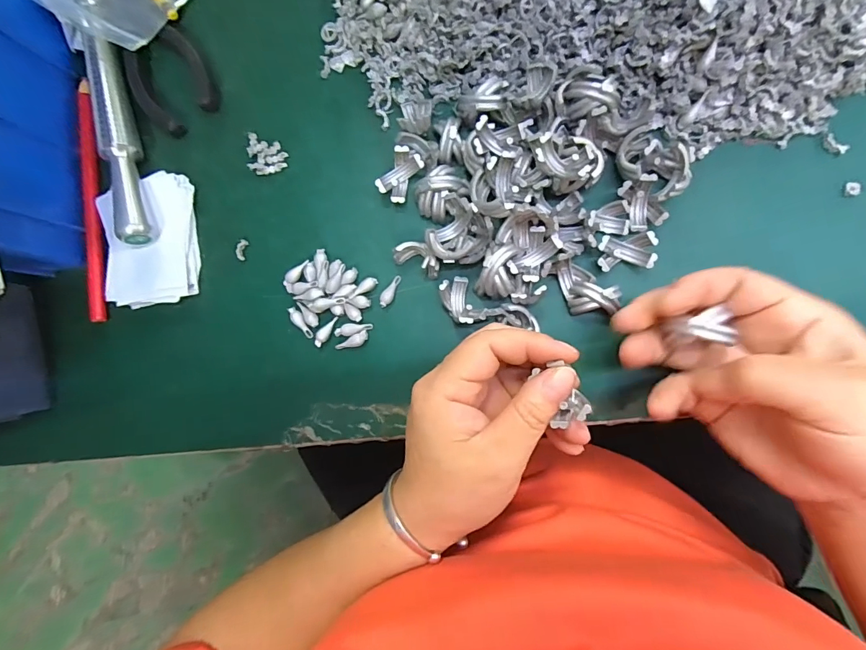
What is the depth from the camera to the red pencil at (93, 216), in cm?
28.0
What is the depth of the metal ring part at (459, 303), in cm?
24.7
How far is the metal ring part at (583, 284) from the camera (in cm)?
23.9
